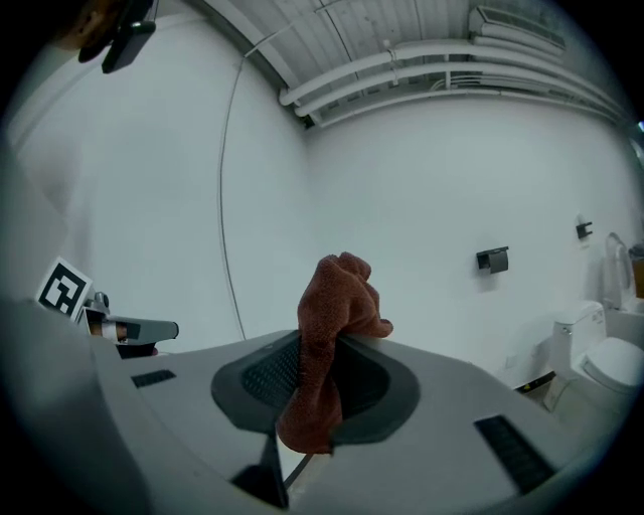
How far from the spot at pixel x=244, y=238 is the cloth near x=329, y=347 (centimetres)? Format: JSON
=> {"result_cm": 57}
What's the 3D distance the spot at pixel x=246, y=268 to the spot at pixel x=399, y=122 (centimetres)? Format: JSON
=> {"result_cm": 136}
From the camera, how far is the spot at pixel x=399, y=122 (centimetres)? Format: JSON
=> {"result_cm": 82}
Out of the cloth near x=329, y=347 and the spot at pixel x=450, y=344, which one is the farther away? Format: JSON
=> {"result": "spot at pixel x=450, y=344"}
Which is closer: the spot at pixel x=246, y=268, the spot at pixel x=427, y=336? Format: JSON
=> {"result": "spot at pixel x=246, y=268"}
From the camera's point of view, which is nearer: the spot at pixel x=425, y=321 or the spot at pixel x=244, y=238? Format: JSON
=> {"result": "spot at pixel x=244, y=238"}
